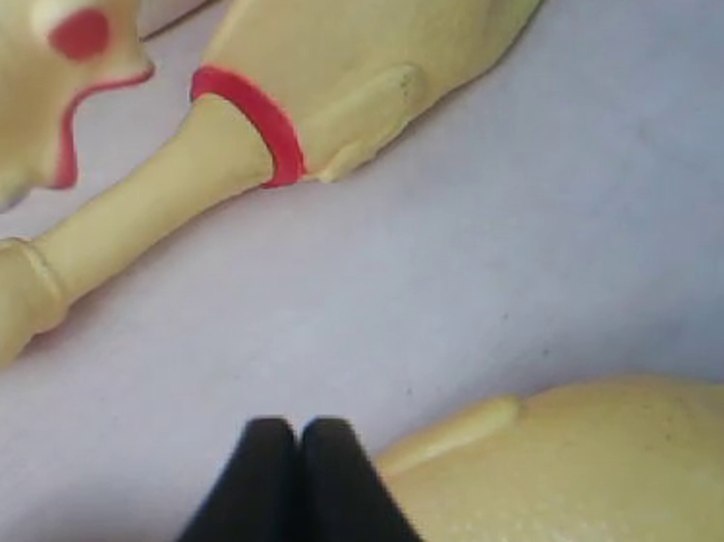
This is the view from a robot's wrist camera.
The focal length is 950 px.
[request] From where this photo was taken, how far away is point (612, 230)? Round it.
[reply] 38 cm from the camera.
[request] Tell me: point (253, 147) or point (159, 76), which is nearer the camera?
[reply] Point (253, 147) is the nearer one.
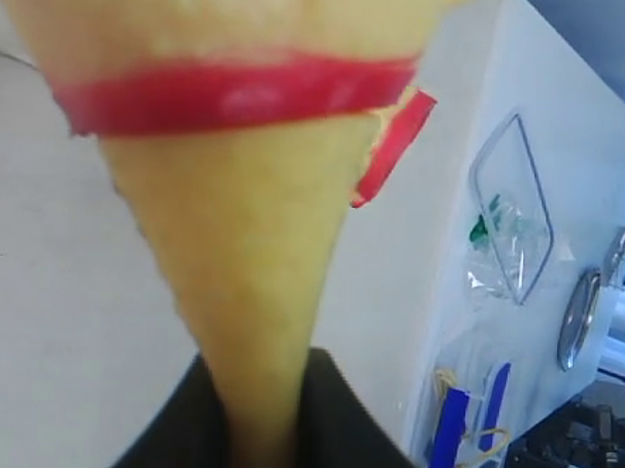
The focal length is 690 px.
[request] From where this photo was taken, how far away is point (243, 355)? Round it.
[reply] 9 cm from the camera.
[request] Tell me: point (209, 173) or point (620, 221), which is nearer the camera?
[reply] Point (209, 173) is the nearer one.
